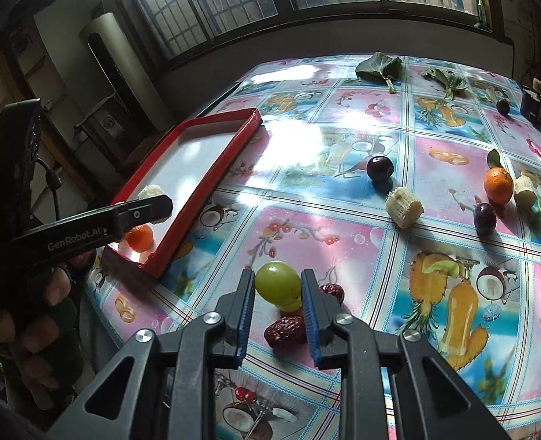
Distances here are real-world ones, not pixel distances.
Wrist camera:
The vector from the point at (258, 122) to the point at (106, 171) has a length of 177 cm.
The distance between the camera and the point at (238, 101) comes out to 48 cm.
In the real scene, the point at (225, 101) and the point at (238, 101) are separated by 7 cm, point to point.
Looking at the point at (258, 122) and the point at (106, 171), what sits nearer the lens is the point at (258, 122).
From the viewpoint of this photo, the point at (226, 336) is 7 cm away.
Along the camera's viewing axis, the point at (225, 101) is 52 cm out.
